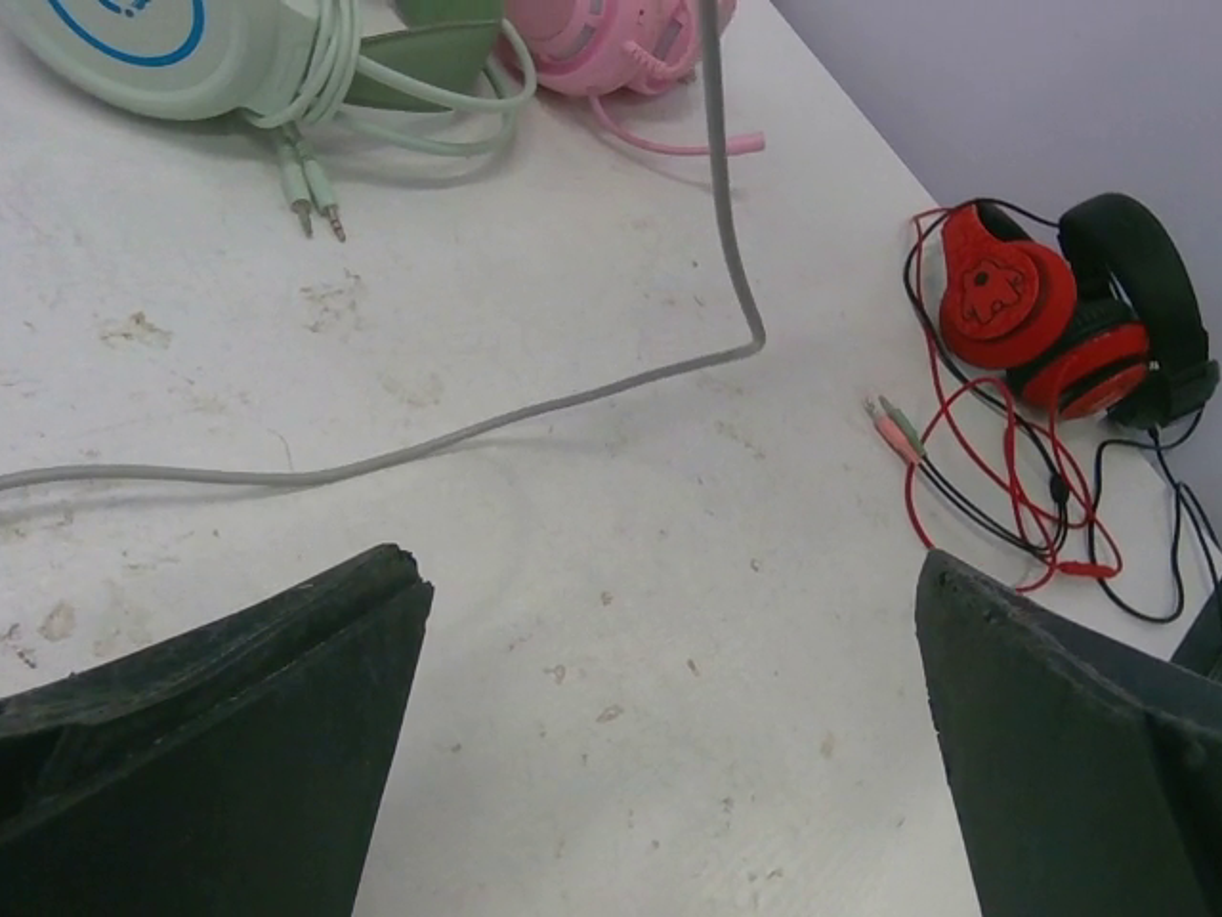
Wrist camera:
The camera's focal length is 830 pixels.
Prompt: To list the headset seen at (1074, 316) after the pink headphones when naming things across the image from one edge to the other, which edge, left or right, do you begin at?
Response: Left.

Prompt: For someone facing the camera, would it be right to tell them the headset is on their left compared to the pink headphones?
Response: Yes.

